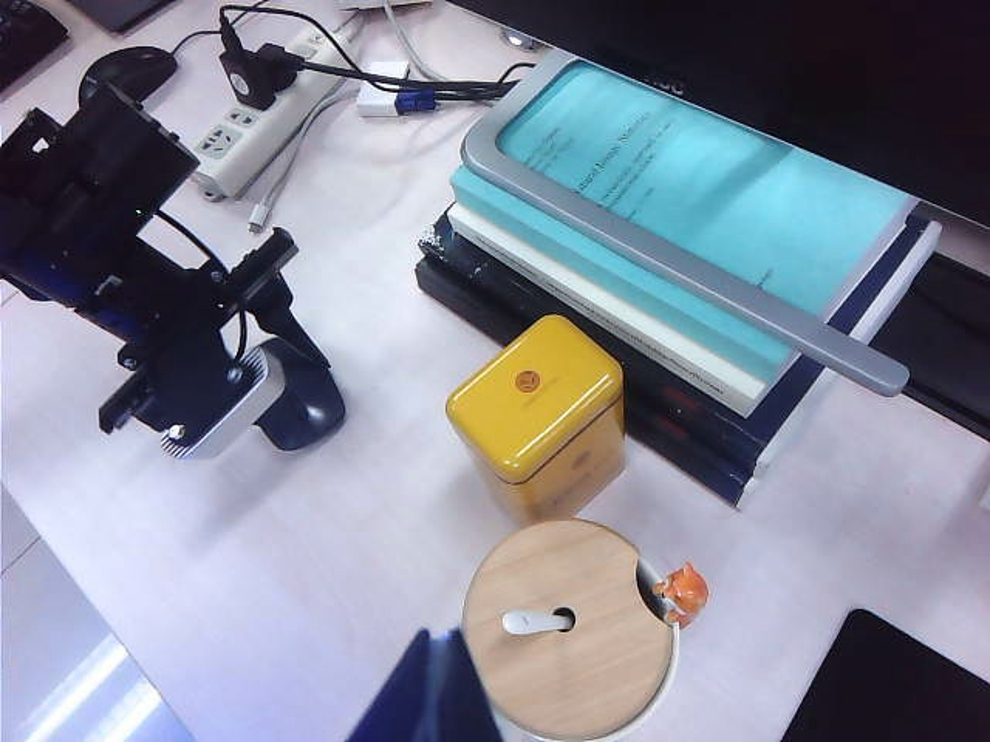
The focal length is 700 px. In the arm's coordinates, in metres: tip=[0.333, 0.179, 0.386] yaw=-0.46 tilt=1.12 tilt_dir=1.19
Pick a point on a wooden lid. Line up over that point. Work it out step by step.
Wooden lid: pixel (576, 684)
Going straight down, the gripper lands: below the picture
Gap right in the picture ≈ 0.002 m
Gap up in the picture ≈ 0.034 m
Picture right, in the arm's axes = (cos(yaw), sin(yaw)) = (cos(-0.46), sin(-0.46)) = (0.896, -0.444)
Picture up, in the arm's axes = (-sin(yaw), cos(yaw)) = (0.444, 0.896)
Move = gap right · picture right + gap up · picture up = 0.002 · (0.896, -0.444) + 0.034 · (0.444, 0.896) = (0.017, 0.030) m
New position = tip + move = (0.333, 0.179) + (0.017, 0.030) = (0.350, 0.209) m
Distance to move = √(0.017² + 0.030²) = 0.034 m
Lined up before the move (within 0.02 m)? 0.034 ≥ 0.02, so no
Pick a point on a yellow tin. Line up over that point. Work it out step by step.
Yellow tin: pixel (537, 416)
Going straight down, the gripper lands: below the picture
Gap right in the picture ≈ -0.010 m
Gap up in the picture ≈ 0.149 m
Picture right, in the arm's axes = (cos(yaw), sin(yaw)) = (cos(-0.46), sin(-0.46)) = (0.896, -0.444)
Picture up, in the arm's axes = (-sin(yaw), cos(yaw)) = (0.444, 0.896)
Move = gap right · picture right + gap up · picture up = -0.010 · (0.896, -0.444) + 0.149 · (0.444, 0.896) = (0.057, 0.138) m
New position = tip + move = (0.333, 0.179) + (0.057, 0.138) = (0.390, 0.317) m
Distance to move = √(0.057² + 0.138²) = 0.149 m
Lined up before the move (within 0.02 m)? 0.149 ≥ 0.02, so no
